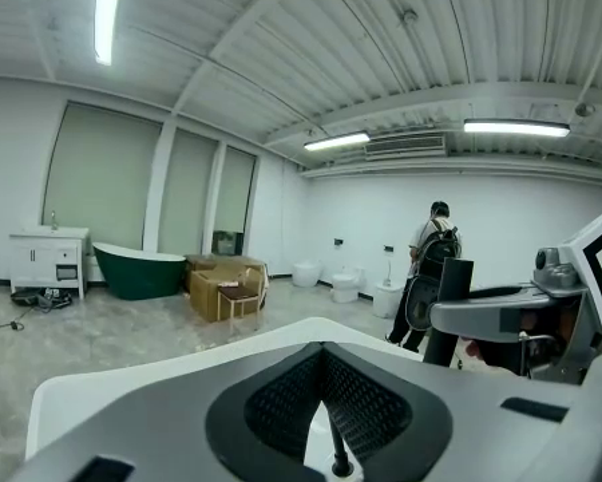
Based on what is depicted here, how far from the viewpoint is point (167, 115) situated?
8.971 ft

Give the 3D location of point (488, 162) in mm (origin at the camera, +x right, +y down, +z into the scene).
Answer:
(2736, -1168, 2124)

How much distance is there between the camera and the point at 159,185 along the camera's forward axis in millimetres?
2878

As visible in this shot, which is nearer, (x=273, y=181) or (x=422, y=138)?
(x=422, y=138)

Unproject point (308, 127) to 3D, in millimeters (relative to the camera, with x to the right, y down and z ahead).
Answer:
(94, -1810, 2963)

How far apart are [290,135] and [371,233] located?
239.8cm

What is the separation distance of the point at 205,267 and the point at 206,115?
2.501 meters

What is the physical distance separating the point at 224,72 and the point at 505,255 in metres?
4.809

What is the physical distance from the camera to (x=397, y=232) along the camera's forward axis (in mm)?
3515

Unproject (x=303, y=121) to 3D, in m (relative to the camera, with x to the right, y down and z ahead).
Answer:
(0.007, -1.989, 3.049)

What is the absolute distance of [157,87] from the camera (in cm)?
224.1

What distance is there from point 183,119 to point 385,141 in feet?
11.201

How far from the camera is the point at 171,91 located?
7.842ft

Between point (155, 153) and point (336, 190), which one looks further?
point (336, 190)

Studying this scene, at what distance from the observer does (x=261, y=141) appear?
147.64 inches

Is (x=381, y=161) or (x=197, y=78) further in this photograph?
(x=381, y=161)

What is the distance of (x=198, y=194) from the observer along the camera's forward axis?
11.353 feet

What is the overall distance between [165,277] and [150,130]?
2.353 meters

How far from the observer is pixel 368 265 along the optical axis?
3.889 meters

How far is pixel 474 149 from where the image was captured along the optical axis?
2573mm

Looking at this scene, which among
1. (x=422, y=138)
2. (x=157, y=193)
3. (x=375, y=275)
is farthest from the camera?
(x=375, y=275)

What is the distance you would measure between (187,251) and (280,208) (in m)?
2.187

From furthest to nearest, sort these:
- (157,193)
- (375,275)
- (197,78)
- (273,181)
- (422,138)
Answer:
1. (273,181)
2. (375,275)
3. (157,193)
4. (422,138)
5. (197,78)
